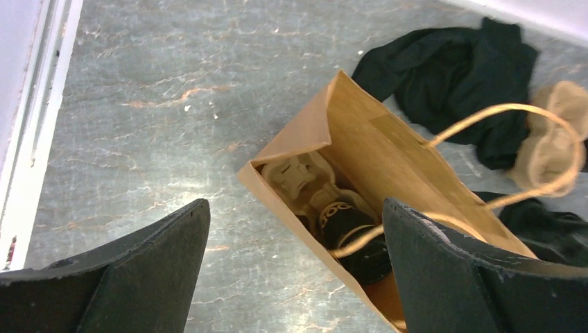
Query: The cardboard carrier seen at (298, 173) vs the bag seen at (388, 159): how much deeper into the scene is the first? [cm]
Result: Approx. 20.1cm
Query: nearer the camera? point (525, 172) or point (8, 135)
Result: Point (8, 135)
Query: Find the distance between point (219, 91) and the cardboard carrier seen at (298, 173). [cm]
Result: Approx. 19.3cm
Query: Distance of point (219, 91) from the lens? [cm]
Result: Approx. 50.5cm
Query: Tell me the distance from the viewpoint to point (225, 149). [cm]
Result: Approx. 50.4cm
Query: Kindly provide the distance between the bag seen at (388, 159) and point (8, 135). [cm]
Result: Approx. 57.2cm
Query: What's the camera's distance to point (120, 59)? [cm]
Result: Approx. 47.6cm
